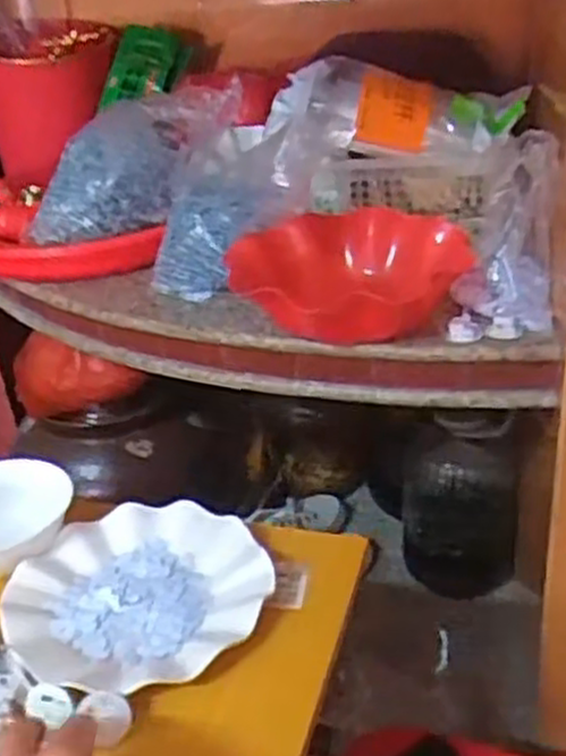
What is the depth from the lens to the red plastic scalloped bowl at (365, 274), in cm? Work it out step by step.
Edge pixels: (227, 284), (475, 262)
True size across the view ≈ 23.6 cm
Size in pixels = √((475 - 227)² + (284 - 262)²) = 249 px
Focal length ≈ 850 px
Depth = focal length · true size / size in pixels = 850 · 23.6 / 249 = 80.6 cm
